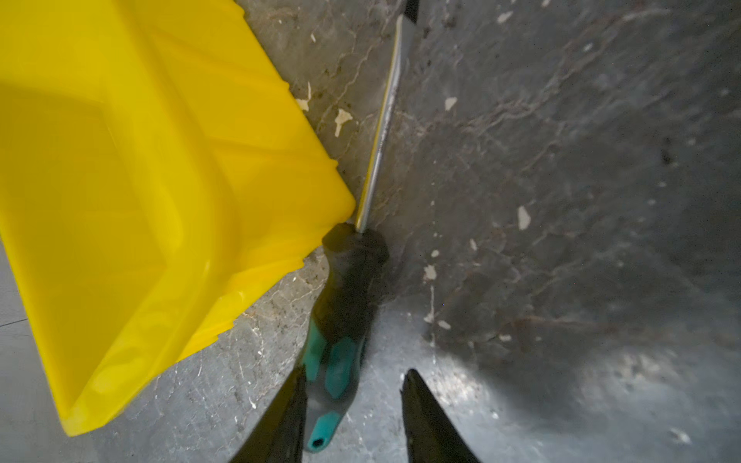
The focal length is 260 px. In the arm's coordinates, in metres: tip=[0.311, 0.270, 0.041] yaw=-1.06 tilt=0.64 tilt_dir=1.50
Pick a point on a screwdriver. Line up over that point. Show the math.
Screwdriver: at (338, 381)
Going straight down, the gripper lands at: (388, 340)
Error right in the image ~ -0.010 m
Error up in the image ~ -0.007 m
Image right, in the arm's axes = (cos(yaw), sin(yaw)) = (cos(-1.06), sin(-1.06)) = (0.489, -0.872)
Image up, in the arm's axes = (-sin(yaw), cos(yaw)) = (0.872, 0.489)
Move = error right * image right + error up * image up = -0.010 * (0.489, -0.872) + (-0.007) * (0.872, 0.489) = (-0.011, 0.005) m
New position = tip + move = (0.311, 0.270) + (-0.011, 0.005) = (0.300, 0.275) m
Distance to move = sqrt((-0.011)**2 + 0.005**2) = 0.012 m
Lined up before the move (within 0.02 m)? 0.012 < 0.02, so yes
